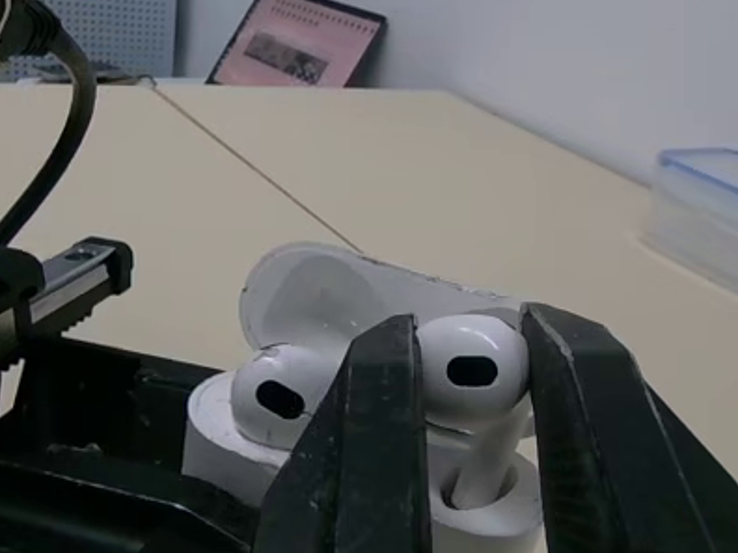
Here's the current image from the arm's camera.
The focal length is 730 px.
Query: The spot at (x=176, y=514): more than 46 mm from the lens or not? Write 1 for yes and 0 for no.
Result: 1
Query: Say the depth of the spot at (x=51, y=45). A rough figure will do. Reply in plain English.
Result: The image puts the spot at (x=51, y=45) at a depth of 147 mm.
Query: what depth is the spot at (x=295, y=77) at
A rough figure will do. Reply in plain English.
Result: In this image, the depth of the spot at (x=295, y=77) is roughly 1037 mm.
